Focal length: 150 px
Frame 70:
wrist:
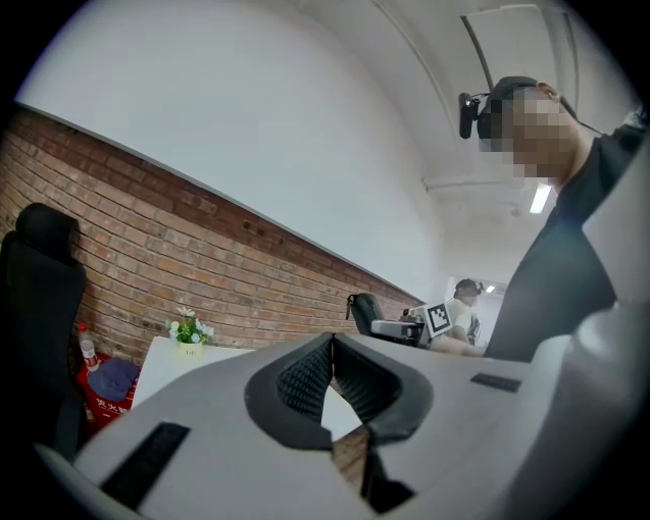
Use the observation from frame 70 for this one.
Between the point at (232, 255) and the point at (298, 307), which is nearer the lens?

The point at (232, 255)

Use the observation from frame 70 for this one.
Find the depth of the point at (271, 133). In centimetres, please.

About 54.3 cm

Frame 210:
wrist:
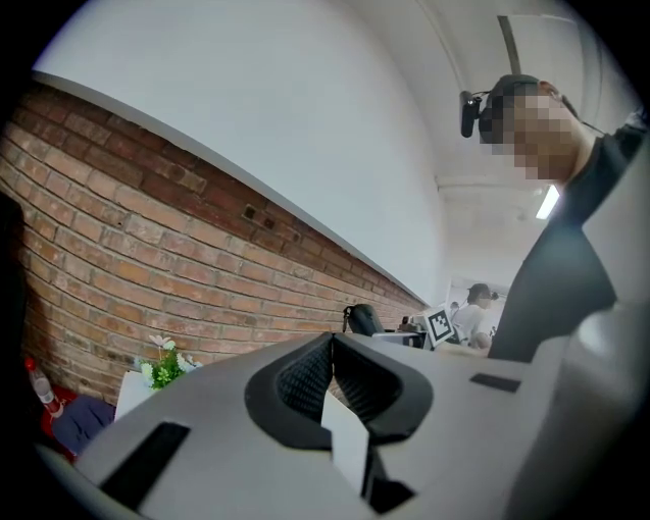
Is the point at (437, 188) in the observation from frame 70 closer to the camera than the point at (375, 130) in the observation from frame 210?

No

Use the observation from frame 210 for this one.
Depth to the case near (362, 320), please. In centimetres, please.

About 27.9 cm

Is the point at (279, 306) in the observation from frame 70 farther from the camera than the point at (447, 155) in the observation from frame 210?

No

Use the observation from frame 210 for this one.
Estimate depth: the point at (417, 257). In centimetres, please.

About 126.0 cm

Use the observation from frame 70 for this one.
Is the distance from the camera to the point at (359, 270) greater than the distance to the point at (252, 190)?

Yes

